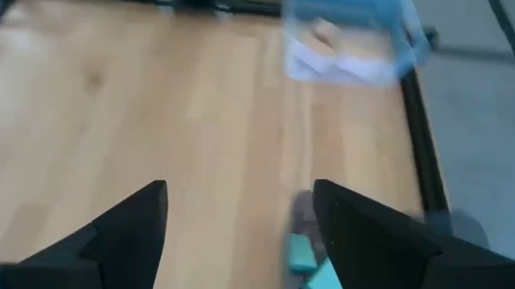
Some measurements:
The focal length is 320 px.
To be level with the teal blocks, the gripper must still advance 16.9 cm.
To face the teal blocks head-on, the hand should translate 9.3 cm right and 18.3 cm down.
